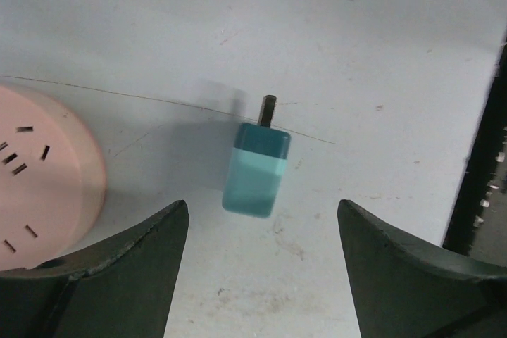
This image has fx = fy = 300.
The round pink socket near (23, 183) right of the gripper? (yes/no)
No.

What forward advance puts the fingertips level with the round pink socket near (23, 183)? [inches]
About 0.2 inches, forward only.

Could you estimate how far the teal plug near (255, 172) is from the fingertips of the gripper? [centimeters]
approx 1.7 centimeters

